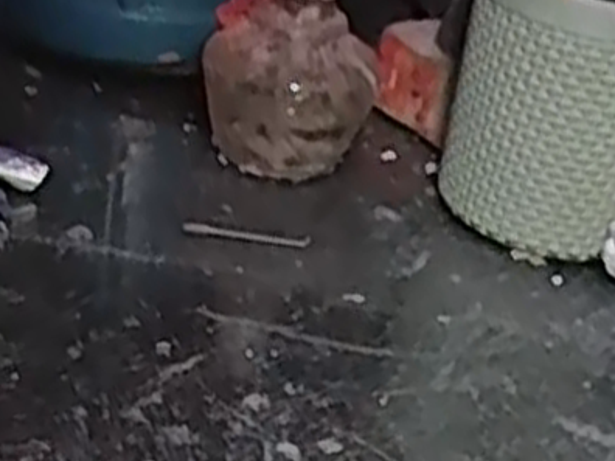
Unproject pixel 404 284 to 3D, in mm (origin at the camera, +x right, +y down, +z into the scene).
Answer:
(36, 20, 466)

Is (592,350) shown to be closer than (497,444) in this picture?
No

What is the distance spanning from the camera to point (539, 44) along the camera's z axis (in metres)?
0.46

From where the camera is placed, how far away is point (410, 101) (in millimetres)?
579

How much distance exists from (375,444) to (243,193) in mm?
164

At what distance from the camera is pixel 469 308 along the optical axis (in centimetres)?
45.9

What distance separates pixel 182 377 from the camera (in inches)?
15.34

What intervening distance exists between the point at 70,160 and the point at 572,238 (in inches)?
7.93

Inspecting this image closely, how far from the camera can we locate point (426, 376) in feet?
1.36

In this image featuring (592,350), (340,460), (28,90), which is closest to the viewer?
(340,460)

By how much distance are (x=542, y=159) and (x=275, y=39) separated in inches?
4.45

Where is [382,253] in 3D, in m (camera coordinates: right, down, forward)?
(0.029, 0.009, 0.486)

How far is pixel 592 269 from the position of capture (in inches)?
19.51

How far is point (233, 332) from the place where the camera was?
1.362 ft

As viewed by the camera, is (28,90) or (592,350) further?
(28,90)

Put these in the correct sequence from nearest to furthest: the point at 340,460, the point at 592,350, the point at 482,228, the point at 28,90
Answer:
the point at 340,460
the point at 592,350
the point at 482,228
the point at 28,90

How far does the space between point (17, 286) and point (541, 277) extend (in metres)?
0.20

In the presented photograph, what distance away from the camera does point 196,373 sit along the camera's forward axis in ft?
1.29

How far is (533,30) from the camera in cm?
45.4

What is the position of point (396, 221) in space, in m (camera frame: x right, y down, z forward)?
(0.036, -0.004, 0.510)

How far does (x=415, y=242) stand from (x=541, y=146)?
63 mm

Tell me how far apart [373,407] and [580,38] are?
0.513 feet

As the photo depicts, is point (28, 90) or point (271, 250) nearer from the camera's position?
point (271, 250)
